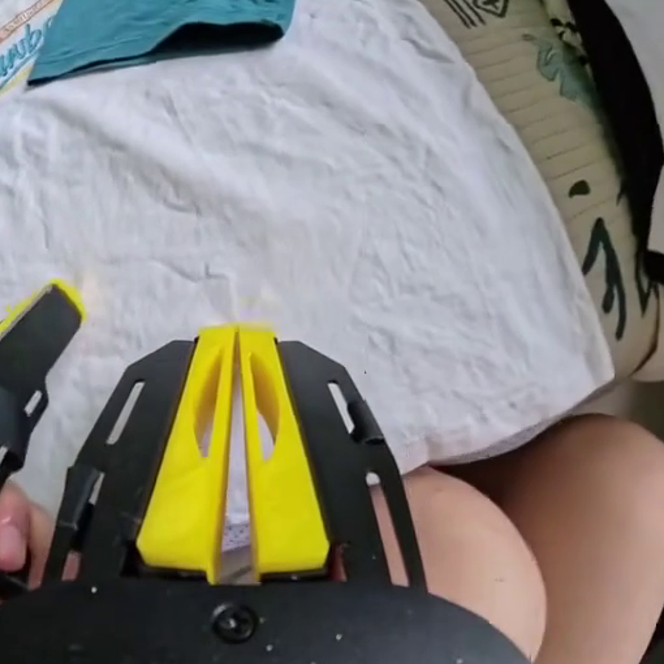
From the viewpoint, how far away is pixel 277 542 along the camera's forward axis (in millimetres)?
60

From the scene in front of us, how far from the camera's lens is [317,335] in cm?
21.6

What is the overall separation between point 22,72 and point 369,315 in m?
0.393

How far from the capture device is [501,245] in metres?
0.228

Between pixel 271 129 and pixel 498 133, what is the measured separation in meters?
0.162

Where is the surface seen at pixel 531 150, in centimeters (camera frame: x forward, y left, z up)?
(26.0, -16.7, 14.1)

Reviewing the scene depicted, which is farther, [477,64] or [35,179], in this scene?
[477,64]

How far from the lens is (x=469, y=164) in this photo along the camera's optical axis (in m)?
0.231

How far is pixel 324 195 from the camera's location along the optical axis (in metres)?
0.221

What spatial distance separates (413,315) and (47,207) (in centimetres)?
27.1

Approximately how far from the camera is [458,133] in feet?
0.765

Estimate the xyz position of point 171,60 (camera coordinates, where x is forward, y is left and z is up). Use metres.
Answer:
(0.222, 0.112, 0.216)

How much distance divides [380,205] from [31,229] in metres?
0.254

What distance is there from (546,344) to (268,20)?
0.952 ft

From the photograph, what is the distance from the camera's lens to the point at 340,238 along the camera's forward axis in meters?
0.220

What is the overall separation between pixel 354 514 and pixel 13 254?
0.975 ft

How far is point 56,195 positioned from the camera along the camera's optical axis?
0.210 m

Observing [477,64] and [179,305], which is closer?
[179,305]

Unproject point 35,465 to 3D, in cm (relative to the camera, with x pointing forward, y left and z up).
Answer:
(19.7, 21.1, -10.0)

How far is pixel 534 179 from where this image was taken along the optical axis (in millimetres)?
235
